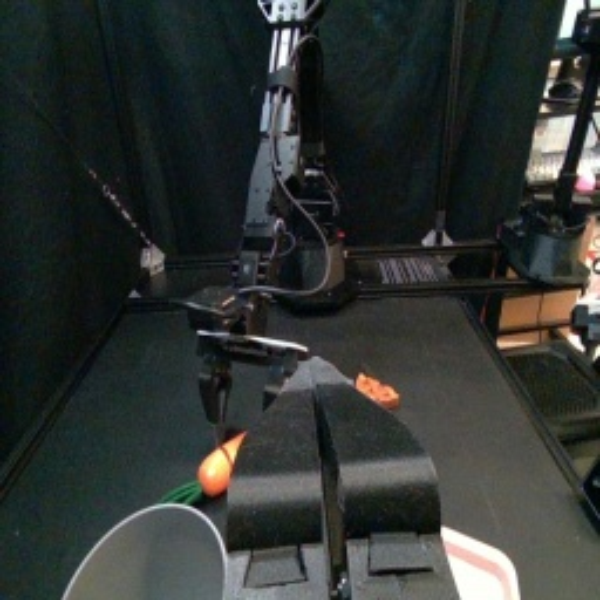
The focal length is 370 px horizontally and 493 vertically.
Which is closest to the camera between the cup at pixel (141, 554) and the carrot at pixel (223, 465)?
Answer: The cup.
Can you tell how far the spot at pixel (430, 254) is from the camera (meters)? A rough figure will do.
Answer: 1.00 meters.
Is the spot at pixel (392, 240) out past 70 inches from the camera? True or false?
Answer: False.
